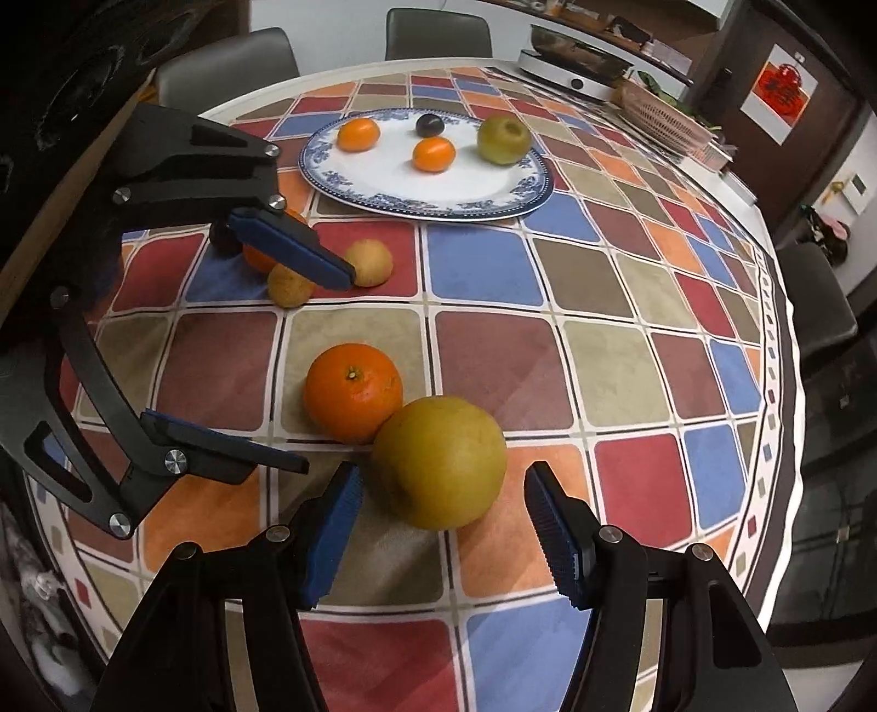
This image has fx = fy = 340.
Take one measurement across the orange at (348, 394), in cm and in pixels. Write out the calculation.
Actual size ~ 4.0 cm
Opposite edges: (318, 430), (383, 353)
Apparent size = sqrt((383 - 318)**2 + (430 - 353)**2) = 101 px
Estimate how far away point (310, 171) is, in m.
0.203
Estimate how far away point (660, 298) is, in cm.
22.4
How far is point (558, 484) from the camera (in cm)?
10.0
